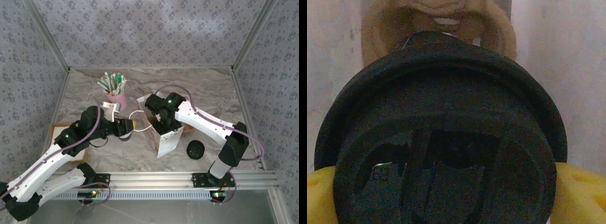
Q1. Hey, is the coffee seen at (445, 168) within 34 mm of your fingertips right now?
A1. yes

